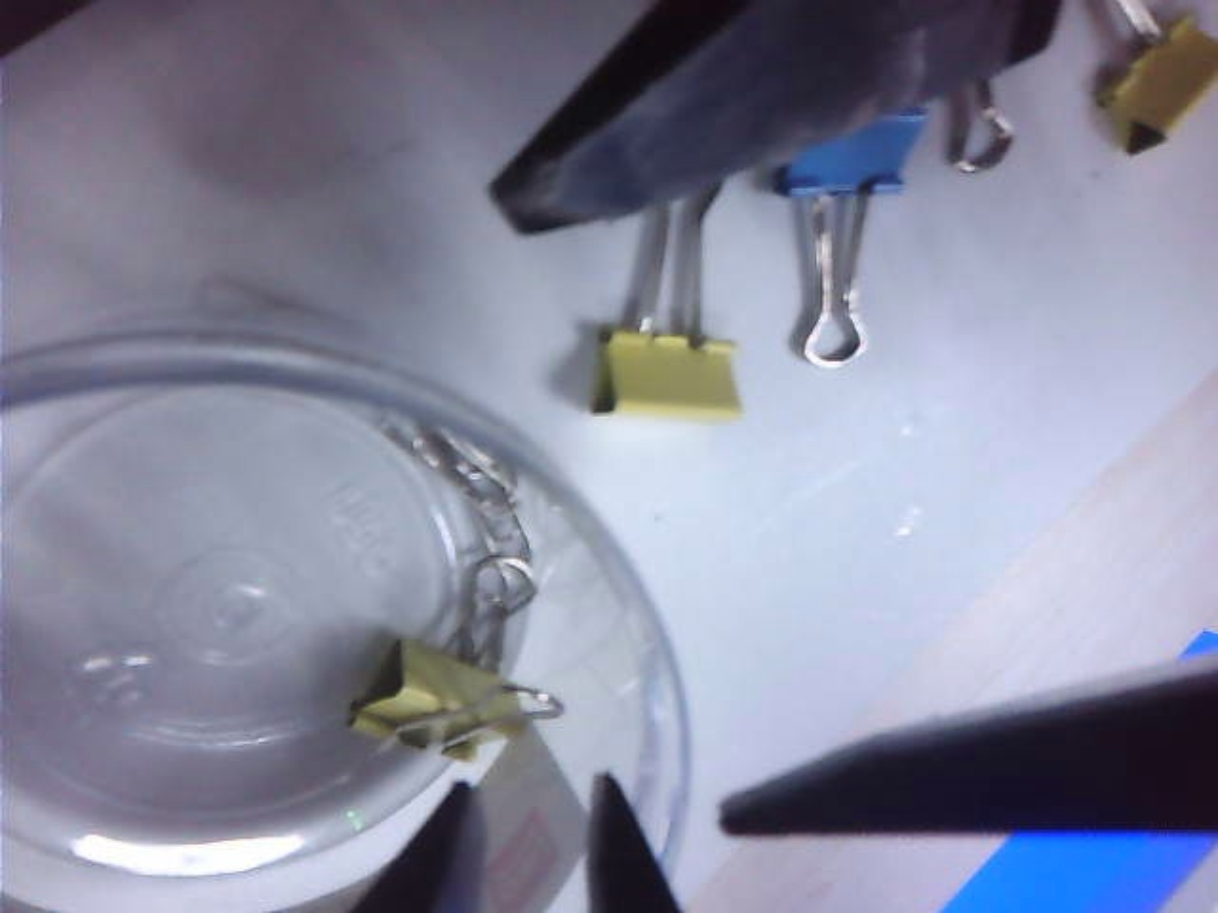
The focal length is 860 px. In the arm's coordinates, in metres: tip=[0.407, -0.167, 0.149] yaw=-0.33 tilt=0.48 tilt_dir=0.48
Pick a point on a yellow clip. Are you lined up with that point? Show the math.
Yellow clip: pixel (429, 699)
Where the gripper would land: (452, 613)
Offset right in the picture ~ -0.005 m
Offset up in the picture ~ -0.009 m
Picture right, in the arm's axes = (cos(yaw), sin(yaw)) = (cos(-0.33), sin(-0.33)) = (0.946, -0.324)
Picture up, in the arm's axes = (-sin(yaw), cos(yaw)) = (0.324, 0.946)
Move = offset right * picture right + offset up * picture up = -0.005 * (0.946, -0.324) + (-0.009) * (0.324, 0.946) = (-0.008, -0.007) m
Goal = tip + move = (0.407, -0.167) + (-0.008, -0.007) = (0.399, -0.174) m
Distance to move = sqrt((-0.008)**2 + (-0.007)**2) = 0.011 m
Lined up (within 0.02 m)? 0.011 < 0.02, so yes
